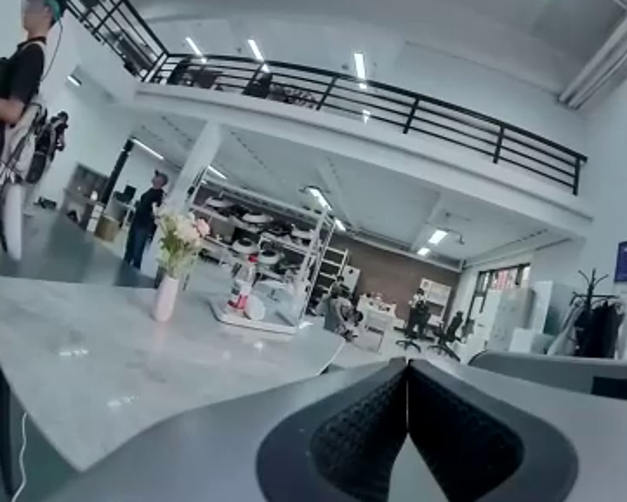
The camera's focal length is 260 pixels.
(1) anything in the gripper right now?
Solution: No, it's empty
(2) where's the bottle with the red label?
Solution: It's on the white tray on the table.
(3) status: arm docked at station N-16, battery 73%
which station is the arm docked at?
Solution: Station N-16
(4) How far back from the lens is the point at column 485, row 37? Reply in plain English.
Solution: It's 2.81 m away.
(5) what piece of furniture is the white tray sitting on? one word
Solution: Table
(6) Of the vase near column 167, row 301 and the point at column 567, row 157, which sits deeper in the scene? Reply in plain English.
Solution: The point at column 567, row 157 is more distant.
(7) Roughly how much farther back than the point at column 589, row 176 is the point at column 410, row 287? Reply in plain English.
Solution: 3.69 m.
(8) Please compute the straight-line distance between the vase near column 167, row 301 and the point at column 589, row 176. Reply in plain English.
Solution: Around 4.42 m, point to point.
